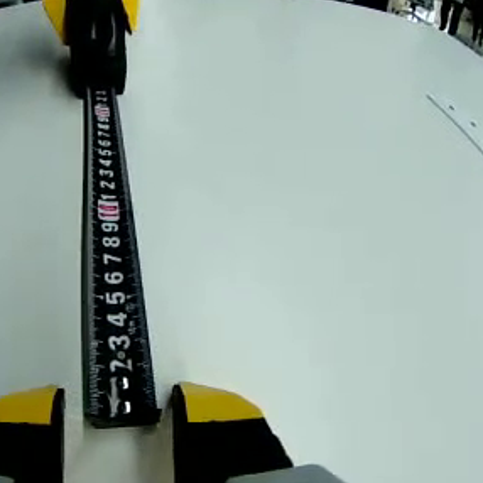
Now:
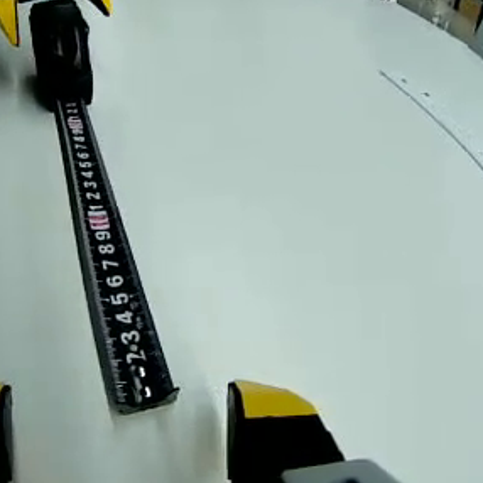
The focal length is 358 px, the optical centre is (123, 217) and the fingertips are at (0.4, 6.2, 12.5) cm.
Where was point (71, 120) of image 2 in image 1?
[99, 108]
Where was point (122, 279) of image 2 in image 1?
[122, 277]
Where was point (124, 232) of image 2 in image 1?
[133, 226]
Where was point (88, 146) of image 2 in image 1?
[112, 134]
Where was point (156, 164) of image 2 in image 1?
[180, 162]
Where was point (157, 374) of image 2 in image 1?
[142, 388]
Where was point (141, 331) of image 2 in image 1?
[132, 337]
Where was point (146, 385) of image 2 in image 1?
[126, 399]
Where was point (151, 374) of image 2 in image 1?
[134, 387]
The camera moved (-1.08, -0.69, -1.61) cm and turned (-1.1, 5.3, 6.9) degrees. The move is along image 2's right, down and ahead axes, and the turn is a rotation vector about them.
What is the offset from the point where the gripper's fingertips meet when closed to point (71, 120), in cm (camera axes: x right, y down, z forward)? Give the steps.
Match in image 1: (99, 108)
Lens distortion: small
Without the rotation = (99, 108) rotated by (1.1, -5.3, -6.9) degrees = (52, 105)
Shift in x = 52 - 71 = -19 px
Pixels from centre = 52 - 123 = -71 px
Depth = (focal length * move right - pixels from centre * move ahead) / shift = (358 * (-1.08) - (-71) * (-1.61)) / (-19) = (-386.64 - 114.31) / (-19) = -500.95 / (-19) = 26.4 cm
Right of the camera ~ -4.0 cm
Down from the camera ~ -7.4 cm
Offset = (right, down, depth) - fingertips = (-4.0, -7.4, 26.4) - (0.4, 6.2, 12.5) = (-4.4, -13.6, 13.9) cm
Between the fingers? no
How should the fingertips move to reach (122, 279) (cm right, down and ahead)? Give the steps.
Match in image 1: (122, 277)
Lens distortion: small
Without the rotation = (122, 277) rotated by (1.1, -5.3, -6.9) degrees = (96, 272)
Shift in x = 96 - 122 = -26 px
Pixels from centre = 96 - 123 = -27 px
Depth = (focal length * move right - pixels from centre * move ahead) / shift = (358 * (-1.08) - (-27) * (-1.61)) / (-26) = (-386.64 - 43.47) / (-26) = -430.11 / (-26) = 16.5 cm
Right of the camera = (x - centre x) * depth / focal length = (122 - 123) * 16.5 / 358 = 0.0 cm
Down from the camera = (y - centre y) * depth / focal length = (279 - 217) * 16.5 / 358 = 2.9 cm
Offset = (right, down, depth) - fingertips = (0.0, 2.9, 16.5) - (0.4, 6.2, 12.5) = (-0.4, -3.3, 4.0) cm
Between the fingers? no
